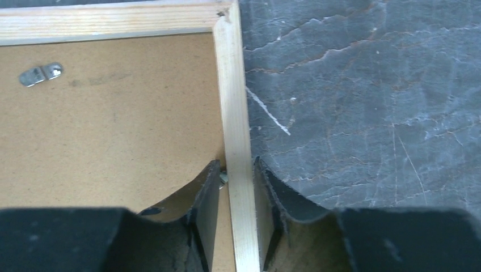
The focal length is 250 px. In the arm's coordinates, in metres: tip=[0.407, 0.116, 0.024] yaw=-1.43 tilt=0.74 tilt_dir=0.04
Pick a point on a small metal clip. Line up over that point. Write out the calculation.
Small metal clip: at (44, 73)
Going straight down, the gripper lands at: (236, 162)
Gap right in the image: about -0.109 m
Gap up in the image: about 0.055 m
Image right, in the arm's axes = (cos(yaw), sin(yaw)) = (cos(-1.43), sin(-1.43)) = (0.140, -0.990)
Image up, in the arm's axes = (-sin(yaw), cos(yaw)) = (0.990, 0.140)
Move = gap right * image right + gap up * image up = -0.109 * (0.140, -0.990) + 0.055 * (0.990, 0.140) = (0.039, 0.116) m
Target = tip + move = (0.407, 0.116) + (0.039, 0.116) = (0.446, 0.232) m
Length of the move = sqrt(0.039^2 + 0.116^2) = 0.122 m
Lined up already (within 0.02 m)? 0.122 >= 0.02, so no
